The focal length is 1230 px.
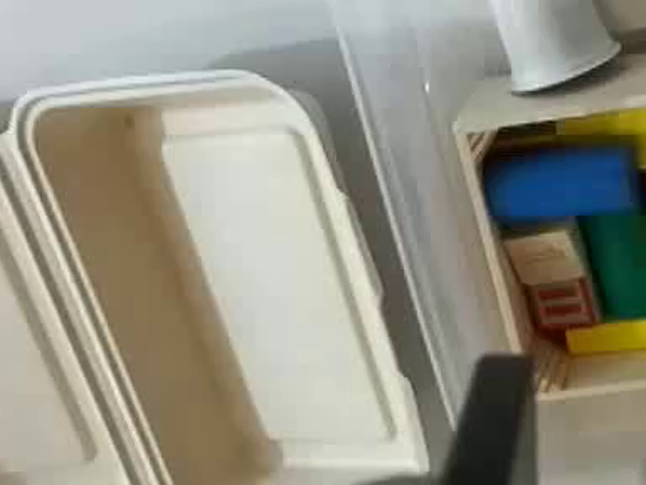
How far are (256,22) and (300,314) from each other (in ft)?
0.448

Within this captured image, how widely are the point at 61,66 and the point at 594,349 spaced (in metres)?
0.272

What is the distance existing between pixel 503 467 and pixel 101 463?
0.582m

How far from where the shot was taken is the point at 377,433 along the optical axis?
61.9 cm

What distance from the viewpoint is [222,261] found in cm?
61.5

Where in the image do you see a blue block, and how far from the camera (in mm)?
(561, 184), 500 mm

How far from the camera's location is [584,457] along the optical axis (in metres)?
0.617

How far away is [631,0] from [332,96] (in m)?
0.143

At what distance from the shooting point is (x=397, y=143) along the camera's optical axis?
47.1 cm

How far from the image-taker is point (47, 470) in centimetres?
69.9

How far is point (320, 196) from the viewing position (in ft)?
1.879

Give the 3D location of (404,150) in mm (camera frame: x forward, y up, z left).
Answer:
(482, 35, -32)

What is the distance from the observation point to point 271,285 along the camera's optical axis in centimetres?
60.8

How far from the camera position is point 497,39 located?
0.546m

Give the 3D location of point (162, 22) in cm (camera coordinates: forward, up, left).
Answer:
(58.2, 9.6, 6.7)
